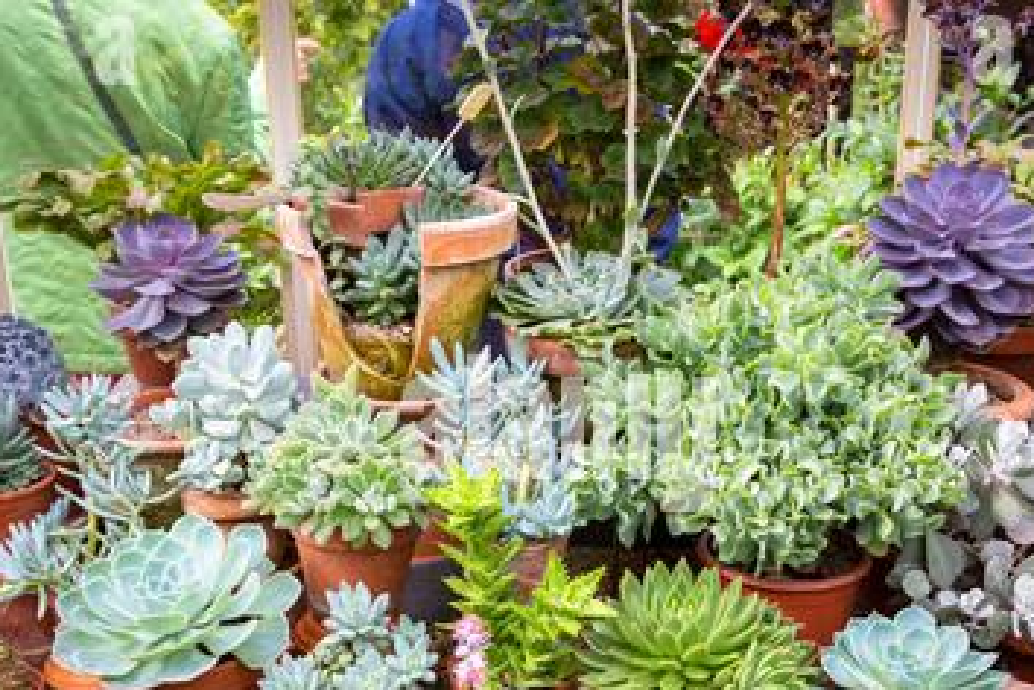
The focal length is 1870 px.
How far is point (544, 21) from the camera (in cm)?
200.6
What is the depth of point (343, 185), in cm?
189.3
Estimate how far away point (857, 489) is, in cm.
164.5
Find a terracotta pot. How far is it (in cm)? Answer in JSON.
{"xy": [801, 594], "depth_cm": 169.5}
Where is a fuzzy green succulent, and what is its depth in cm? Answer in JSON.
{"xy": [699, 665], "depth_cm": 159.4}
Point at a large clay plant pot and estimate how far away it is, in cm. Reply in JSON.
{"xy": [436, 290], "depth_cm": 182.1}
